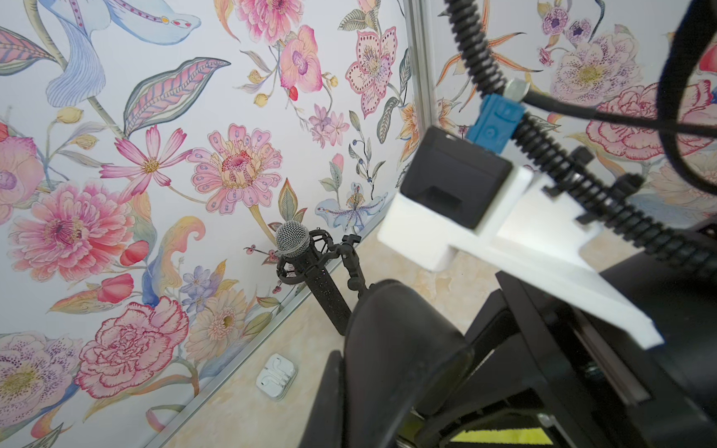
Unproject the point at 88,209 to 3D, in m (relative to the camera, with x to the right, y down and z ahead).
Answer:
(-0.335, -0.017, 0.333)

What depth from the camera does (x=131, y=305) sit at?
39.7 cm

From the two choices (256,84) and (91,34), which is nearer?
(91,34)

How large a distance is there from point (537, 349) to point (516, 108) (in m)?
0.080

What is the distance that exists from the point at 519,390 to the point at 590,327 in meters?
0.032

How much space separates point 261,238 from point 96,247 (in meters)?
0.231

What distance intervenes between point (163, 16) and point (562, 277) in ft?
1.522

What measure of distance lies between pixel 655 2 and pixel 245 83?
592 mm

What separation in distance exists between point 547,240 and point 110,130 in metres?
0.446

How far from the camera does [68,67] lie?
288 millimetres

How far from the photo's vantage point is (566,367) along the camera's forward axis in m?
0.095

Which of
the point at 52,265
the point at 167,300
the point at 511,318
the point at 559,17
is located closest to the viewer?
the point at 511,318

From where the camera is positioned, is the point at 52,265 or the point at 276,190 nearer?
the point at 52,265

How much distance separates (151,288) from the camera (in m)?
0.408

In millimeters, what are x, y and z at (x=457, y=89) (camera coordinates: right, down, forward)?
(233, -297, 664)

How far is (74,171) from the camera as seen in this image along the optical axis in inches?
12.37

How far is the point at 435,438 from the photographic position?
131 millimetres

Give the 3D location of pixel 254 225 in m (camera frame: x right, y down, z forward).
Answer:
(-0.189, 0.001, 0.502)

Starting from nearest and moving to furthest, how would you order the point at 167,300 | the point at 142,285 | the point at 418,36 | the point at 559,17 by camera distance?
the point at 142,285, the point at 167,300, the point at 559,17, the point at 418,36

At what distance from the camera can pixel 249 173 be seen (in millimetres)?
466

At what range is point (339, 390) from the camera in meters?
0.079

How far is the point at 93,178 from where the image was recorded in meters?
0.328

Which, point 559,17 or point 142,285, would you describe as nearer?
point 142,285
